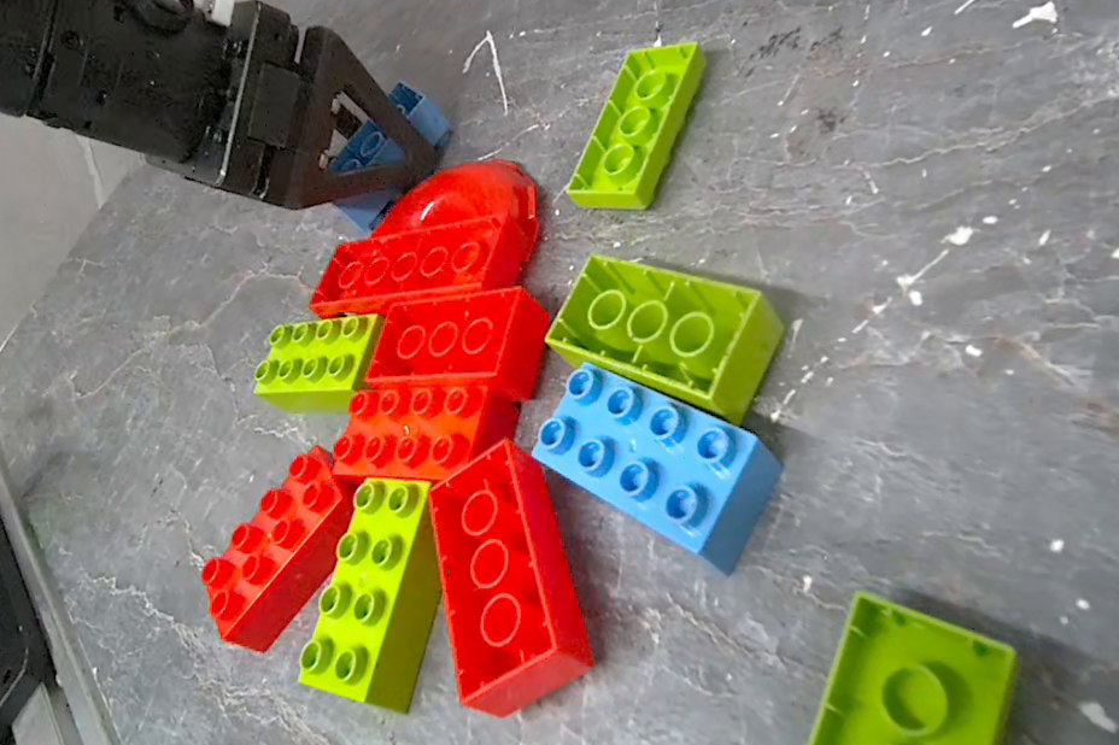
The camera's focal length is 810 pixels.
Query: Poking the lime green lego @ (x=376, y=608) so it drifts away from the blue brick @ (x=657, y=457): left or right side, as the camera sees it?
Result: right
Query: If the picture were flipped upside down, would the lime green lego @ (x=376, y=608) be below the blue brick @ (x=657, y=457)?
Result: no
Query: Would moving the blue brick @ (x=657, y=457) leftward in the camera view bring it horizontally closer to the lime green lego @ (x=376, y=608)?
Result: yes
